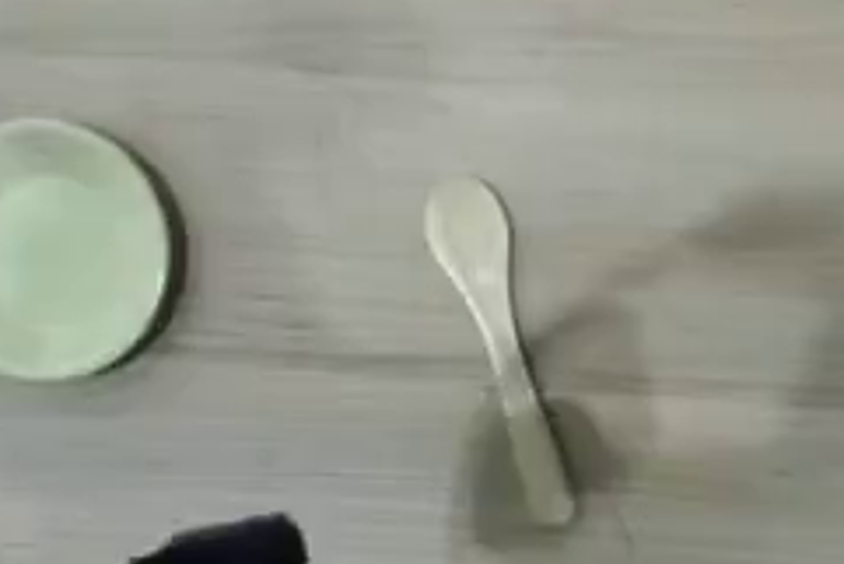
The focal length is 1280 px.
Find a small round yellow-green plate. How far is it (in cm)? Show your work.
Location: (47, 246)
Opposite edges: (42, 120), (42, 380)
Size in pixels = 380 - 120 = 260 px
Real size ≈ 7.9 cm
Distance from the camera = focal length · real size / size in pixels = 1280 · 7.9 / 260 = 38.9 cm
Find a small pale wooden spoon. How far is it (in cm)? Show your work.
Location: (467, 222)
Opposite edges: (455, 178), (537, 519)
Size in pixels = √((537 - 455)² + (519 - 178)²) = 351 px
Real size ≈ 10.8 cm
Distance from the camera = focal length · real size / size in pixels = 1280 · 10.8 / 351 = 39.4 cm
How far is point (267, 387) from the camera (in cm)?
40.3
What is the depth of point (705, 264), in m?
0.391
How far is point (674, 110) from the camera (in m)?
0.387
